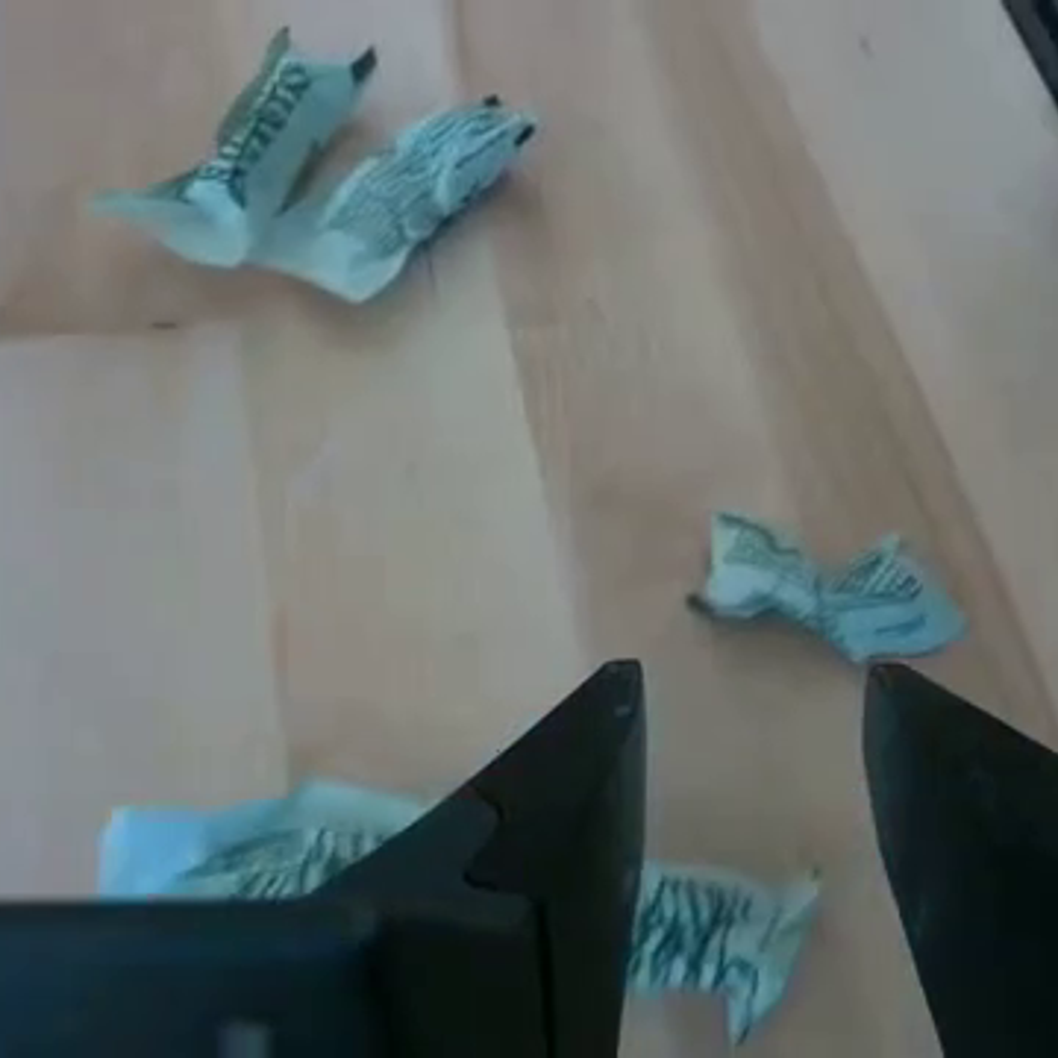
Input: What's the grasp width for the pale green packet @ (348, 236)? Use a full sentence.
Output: The breadth of the pale green packet @ (348, 236) is about 19 millimetres.
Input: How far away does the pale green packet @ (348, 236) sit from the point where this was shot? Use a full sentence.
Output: The distance from the camera to the pale green packet @ (348, 236) is 170 millimetres.
